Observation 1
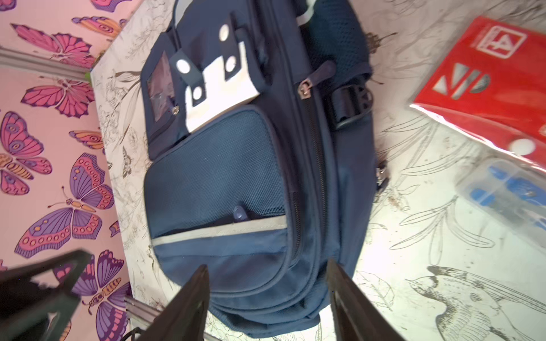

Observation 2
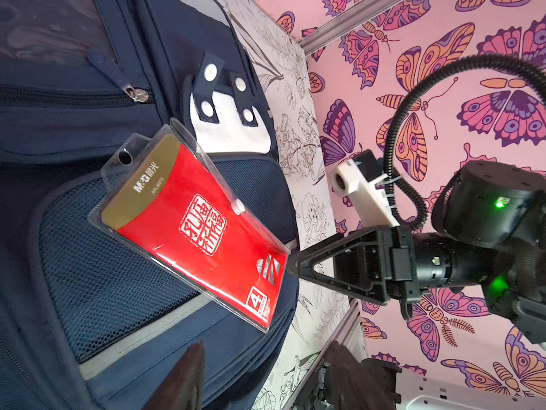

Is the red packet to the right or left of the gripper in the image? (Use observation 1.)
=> right
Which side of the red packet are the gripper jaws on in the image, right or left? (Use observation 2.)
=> right
